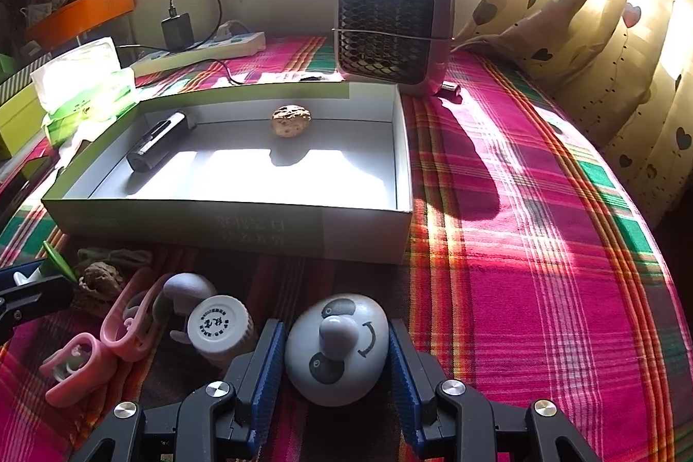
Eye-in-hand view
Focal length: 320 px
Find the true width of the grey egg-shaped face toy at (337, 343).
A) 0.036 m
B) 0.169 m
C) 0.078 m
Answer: A
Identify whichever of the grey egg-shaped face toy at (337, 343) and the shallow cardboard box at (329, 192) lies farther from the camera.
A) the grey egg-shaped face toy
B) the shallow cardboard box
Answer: B
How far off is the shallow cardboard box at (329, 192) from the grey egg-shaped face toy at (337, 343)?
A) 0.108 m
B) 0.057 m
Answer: A
